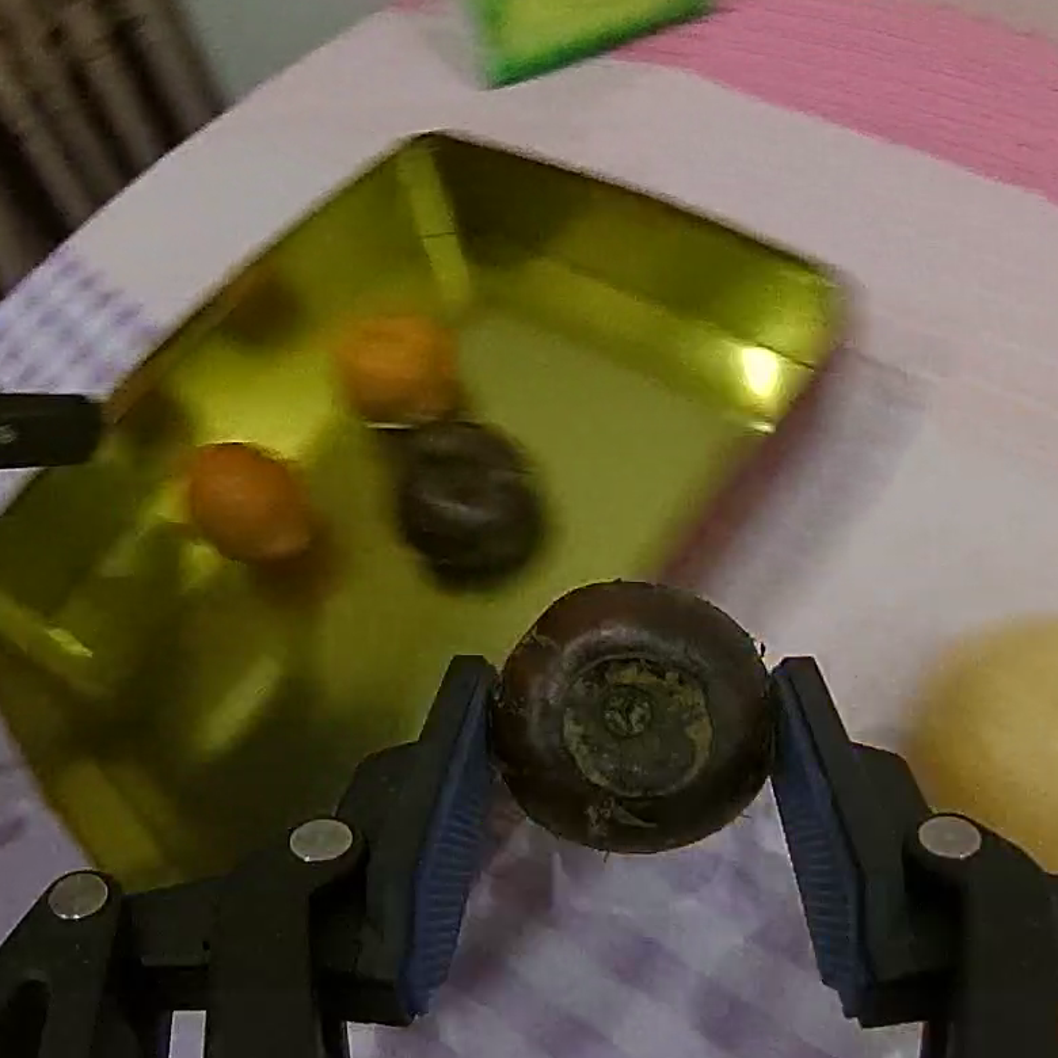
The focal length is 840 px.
Query: Panning a tight window horizontally from the dark round fruit at column 631, row 707 toward the pale round fruit at column 1045, row 731: is that a pan to the left or right? Answer in JSON.
Result: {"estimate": "right"}
Query: Suppose the camera faces due south. Is the dark round fruit at column 631, row 707 on the west or east side of the pale round fruit at column 1045, row 731? Answer in JSON.
Result: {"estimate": "east"}
